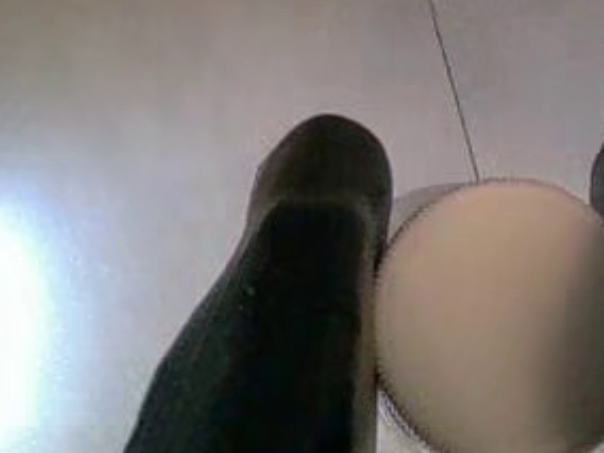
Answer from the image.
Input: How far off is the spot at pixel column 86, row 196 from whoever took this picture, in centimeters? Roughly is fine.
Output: It's roughly 79cm from the lens.
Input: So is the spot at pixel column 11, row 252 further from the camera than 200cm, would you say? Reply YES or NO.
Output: NO
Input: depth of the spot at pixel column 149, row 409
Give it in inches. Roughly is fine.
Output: Estimated at 3in.
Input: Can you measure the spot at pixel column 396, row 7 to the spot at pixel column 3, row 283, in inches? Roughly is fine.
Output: Around 18in, point to point.
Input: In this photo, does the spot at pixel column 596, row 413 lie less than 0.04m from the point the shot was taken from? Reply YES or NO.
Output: NO
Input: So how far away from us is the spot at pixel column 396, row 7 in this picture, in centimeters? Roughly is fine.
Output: The depth is 65cm.
